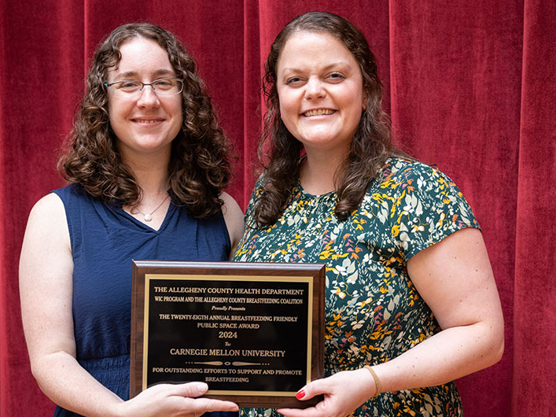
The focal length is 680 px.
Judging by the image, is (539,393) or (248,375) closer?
(248,375)

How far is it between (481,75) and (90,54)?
123 centimetres

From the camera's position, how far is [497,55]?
183cm

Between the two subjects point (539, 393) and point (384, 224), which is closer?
point (384, 224)

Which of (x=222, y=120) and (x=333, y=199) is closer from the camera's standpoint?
(x=333, y=199)

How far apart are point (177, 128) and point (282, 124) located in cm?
26

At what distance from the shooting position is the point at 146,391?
50.7 inches

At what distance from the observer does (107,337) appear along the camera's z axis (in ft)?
4.95

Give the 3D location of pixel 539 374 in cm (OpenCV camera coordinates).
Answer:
(68, 43, 177)

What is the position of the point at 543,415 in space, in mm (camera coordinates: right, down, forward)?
(685, 533, 1765)

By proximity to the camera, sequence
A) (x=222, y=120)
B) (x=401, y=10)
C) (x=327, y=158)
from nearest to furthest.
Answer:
(x=327, y=158), (x=401, y=10), (x=222, y=120)

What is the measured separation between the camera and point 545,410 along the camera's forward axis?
5.78 feet

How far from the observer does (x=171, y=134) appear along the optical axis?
1643mm

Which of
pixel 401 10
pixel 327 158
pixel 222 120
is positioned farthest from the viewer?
pixel 222 120

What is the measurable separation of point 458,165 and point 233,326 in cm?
87

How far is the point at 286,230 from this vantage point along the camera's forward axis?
5.11 ft

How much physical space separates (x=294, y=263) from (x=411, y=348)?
11.8 inches

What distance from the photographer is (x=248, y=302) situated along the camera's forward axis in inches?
51.2

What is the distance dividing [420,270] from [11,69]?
161cm

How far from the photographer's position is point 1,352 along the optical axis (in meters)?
2.30

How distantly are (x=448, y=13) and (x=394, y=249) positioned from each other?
2.61 ft

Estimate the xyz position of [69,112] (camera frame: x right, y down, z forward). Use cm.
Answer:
(-71, -33, 229)

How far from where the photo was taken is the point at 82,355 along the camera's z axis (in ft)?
4.98
